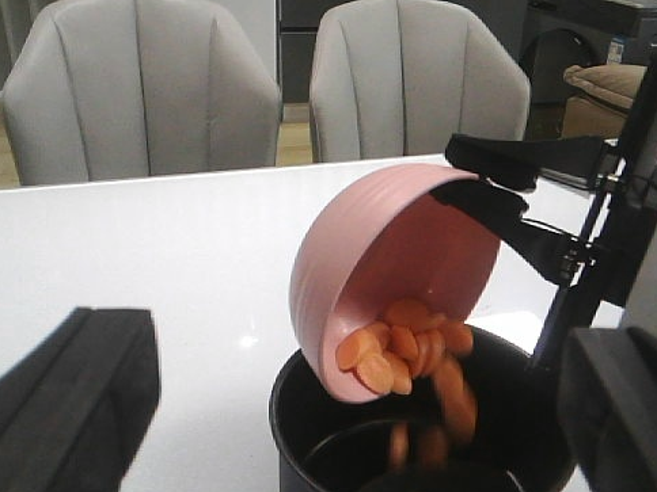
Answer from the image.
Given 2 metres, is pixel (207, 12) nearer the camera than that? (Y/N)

Y.

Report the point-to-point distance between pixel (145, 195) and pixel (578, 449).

About 0.779 metres.

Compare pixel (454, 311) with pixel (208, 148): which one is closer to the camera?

Pixel (454, 311).

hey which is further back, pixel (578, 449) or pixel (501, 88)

Pixel (501, 88).

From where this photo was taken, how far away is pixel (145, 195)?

About 0.826 metres.

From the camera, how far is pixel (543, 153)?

About 0.296 metres.

